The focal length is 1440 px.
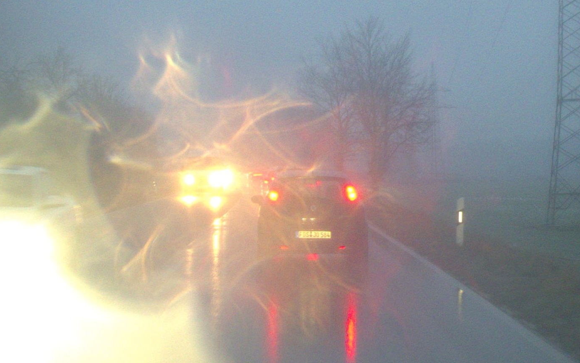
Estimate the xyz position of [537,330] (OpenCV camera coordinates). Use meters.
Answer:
(2.35, 1.41, 13.64)

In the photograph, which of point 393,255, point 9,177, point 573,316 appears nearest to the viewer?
point 573,316

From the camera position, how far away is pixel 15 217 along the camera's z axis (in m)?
17.0

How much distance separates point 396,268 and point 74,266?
5.35 m

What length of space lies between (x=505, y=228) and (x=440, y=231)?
114 centimetres

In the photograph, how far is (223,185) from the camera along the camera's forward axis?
7736cm

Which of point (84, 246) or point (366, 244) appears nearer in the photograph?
point (84, 246)

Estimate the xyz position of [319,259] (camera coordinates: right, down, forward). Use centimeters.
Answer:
(42, 109, 2042)

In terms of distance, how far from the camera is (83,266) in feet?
55.3

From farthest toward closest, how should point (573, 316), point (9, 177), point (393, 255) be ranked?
1. point (393, 255)
2. point (9, 177)
3. point (573, 316)

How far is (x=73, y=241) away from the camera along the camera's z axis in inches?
665

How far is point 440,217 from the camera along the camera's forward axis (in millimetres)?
24835

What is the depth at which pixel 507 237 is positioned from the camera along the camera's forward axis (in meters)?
24.6

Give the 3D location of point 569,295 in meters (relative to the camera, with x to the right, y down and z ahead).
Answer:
(3.11, 1.26, 15.96)

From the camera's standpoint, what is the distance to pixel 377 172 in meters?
20.6

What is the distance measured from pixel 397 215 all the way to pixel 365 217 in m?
0.48

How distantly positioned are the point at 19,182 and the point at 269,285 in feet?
15.7

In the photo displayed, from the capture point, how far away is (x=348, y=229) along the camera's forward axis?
2046 cm

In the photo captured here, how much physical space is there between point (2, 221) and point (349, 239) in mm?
5563

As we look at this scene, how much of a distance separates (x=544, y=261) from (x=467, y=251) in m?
4.23

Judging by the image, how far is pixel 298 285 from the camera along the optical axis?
2046 cm

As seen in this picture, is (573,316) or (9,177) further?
(9,177)

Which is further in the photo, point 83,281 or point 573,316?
point 83,281
